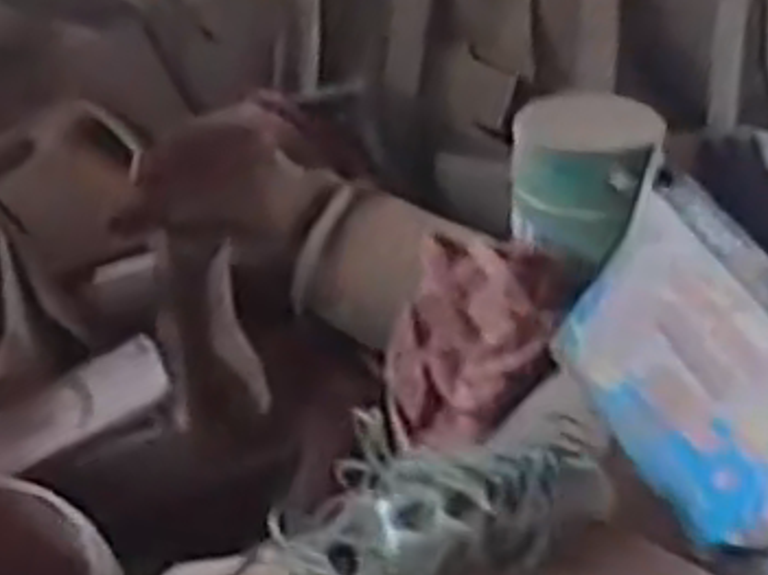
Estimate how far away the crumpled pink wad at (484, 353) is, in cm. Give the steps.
Edge pixels: (474, 238), (473, 442)
Real size ≈ 22.6 cm
Size in pixels = √((474 - 473)² + (442 - 238)²) = 204 px
Focal length ≈ 1290 px
Distance = focal length × real size / size in pixels = 1290 × 22.6 / 204 = 142.9 cm
